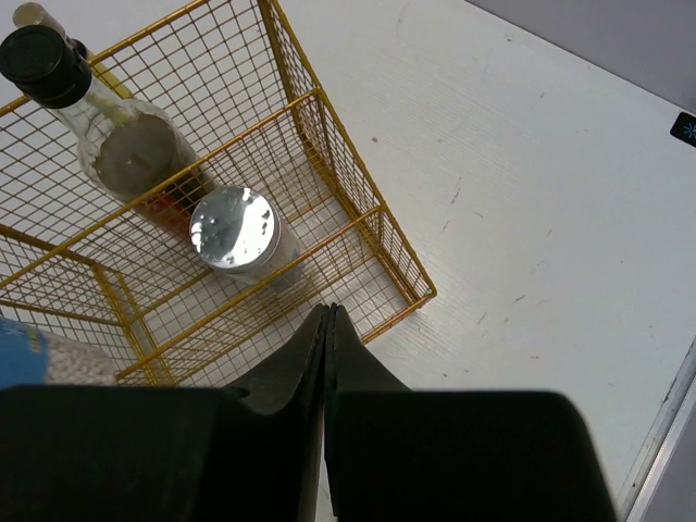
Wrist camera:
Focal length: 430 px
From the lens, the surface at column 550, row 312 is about 43 centimeters away.
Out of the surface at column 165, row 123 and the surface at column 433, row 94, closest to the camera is the surface at column 165, row 123.
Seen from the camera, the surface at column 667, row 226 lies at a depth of 45 centimeters.
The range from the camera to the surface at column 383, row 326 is 34 centimeters.
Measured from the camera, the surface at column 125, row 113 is 24 centimeters away.
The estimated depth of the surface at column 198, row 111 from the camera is 50 centimeters.
